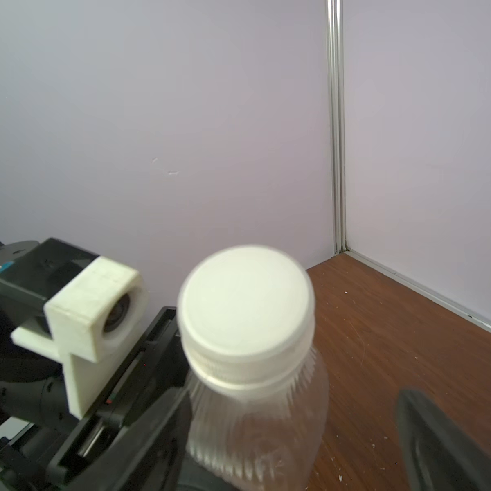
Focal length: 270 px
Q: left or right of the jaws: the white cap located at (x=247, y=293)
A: I'd say left.
